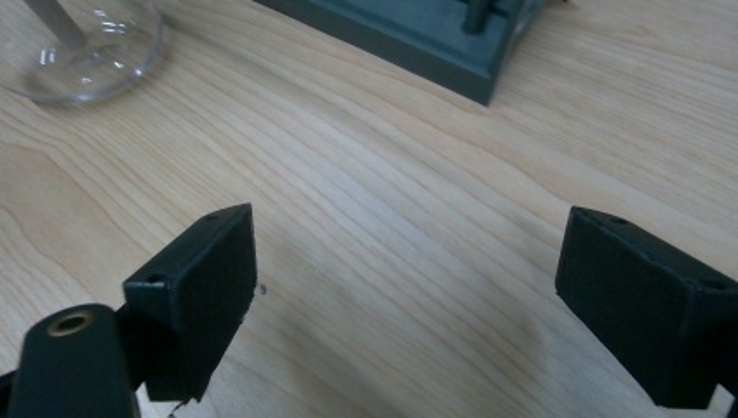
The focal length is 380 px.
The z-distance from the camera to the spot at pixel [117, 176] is 14.0cm.
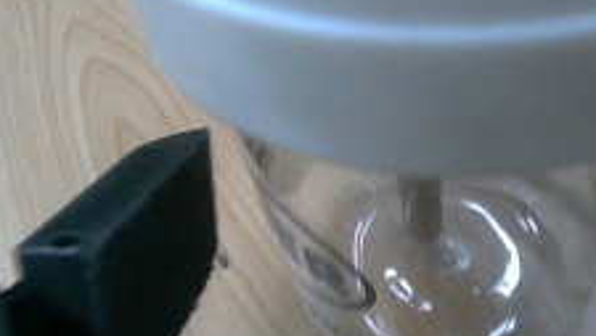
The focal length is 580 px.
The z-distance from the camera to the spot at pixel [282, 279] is 14.8cm.
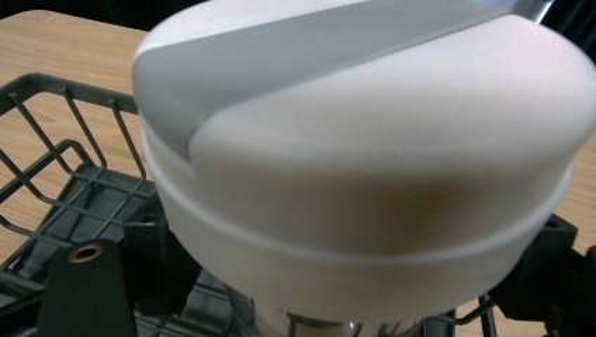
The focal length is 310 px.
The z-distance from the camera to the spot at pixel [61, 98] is 30.2cm.
